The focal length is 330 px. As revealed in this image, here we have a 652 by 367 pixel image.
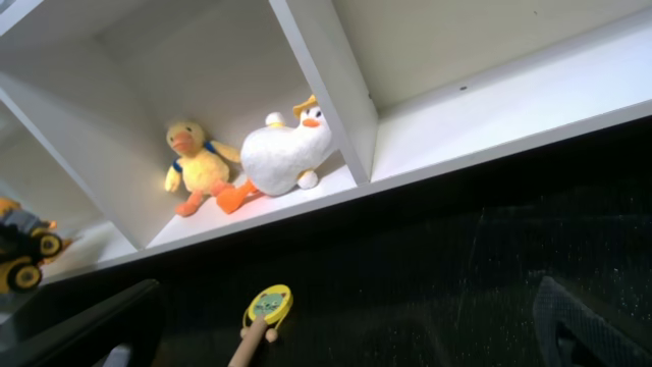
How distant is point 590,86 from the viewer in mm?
286

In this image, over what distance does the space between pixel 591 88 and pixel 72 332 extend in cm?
37.0

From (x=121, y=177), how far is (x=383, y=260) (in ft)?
1.14

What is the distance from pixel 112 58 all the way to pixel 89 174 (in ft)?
0.58

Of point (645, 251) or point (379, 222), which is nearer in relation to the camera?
point (645, 251)

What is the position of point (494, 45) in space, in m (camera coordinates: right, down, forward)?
(0.208, -0.173, 0.405)

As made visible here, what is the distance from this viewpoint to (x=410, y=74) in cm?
44.0

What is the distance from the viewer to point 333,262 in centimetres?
38.1

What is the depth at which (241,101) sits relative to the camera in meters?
0.46

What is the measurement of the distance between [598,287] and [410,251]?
15.1 centimetres

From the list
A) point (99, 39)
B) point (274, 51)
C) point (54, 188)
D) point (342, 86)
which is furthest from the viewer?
point (54, 188)

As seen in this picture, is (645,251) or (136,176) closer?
(645,251)

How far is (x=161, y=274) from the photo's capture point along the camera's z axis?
1.827ft

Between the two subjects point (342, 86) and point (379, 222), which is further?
point (379, 222)

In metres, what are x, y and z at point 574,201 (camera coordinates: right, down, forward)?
(0.229, 0.013, 0.303)

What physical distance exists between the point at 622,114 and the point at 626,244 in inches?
3.80

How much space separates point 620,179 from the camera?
29.9 cm

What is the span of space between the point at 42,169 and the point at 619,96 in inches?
34.63

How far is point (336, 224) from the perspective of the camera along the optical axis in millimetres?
444

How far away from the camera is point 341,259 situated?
38.0 cm

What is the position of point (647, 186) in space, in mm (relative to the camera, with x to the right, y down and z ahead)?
(276, -1, 283)

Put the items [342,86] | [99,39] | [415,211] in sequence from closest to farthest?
[342,86], [415,211], [99,39]

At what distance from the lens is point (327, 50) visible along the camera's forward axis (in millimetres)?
310
